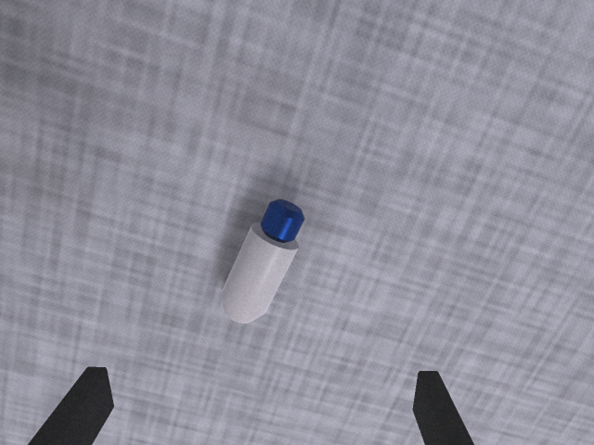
### what depth is the spot at [226, 402] at
In metres, please.
It's 0.193m away.

### Find the distance between the spot at [128, 433] and the camera. In metres, please.
It's 0.199m away.

### I need to know which is nearer the camera, the spot at [249, 354] or the spot at [276, 219].
The spot at [276, 219] is the nearer one.

### The plug at [262, 262] or the spot at [233, 390]: which one is nearer the camera?
That's the plug at [262, 262].

### Tell me how far into the scene the spot at [220, 413] sits, measured from the camera. In metres, please.
The spot at [220, 413] sits about 0.195m away.

### Depth to the spot at [423, 69], please. In metres, please.
It's about 0.143m away.

